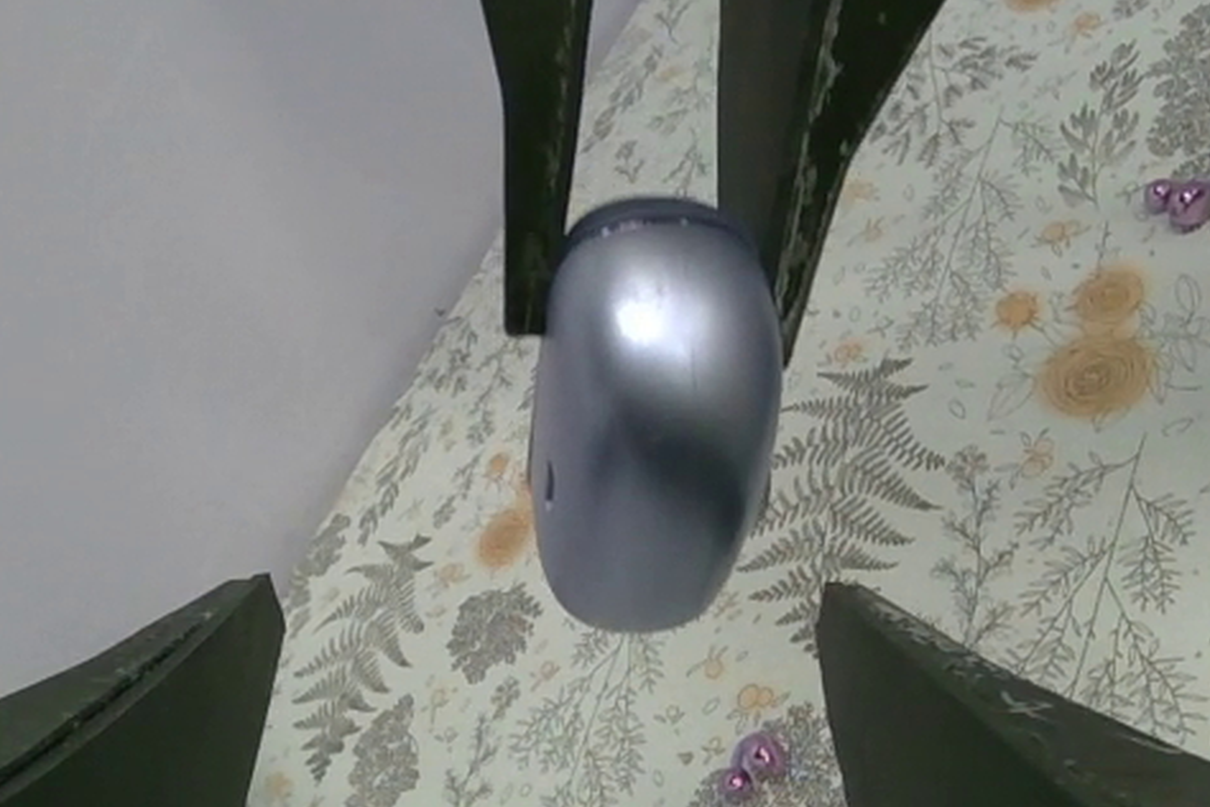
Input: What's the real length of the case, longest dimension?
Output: Approx. 57mm
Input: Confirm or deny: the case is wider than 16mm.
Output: Yes
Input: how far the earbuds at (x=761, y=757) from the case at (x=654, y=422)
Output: Approx. 345mm
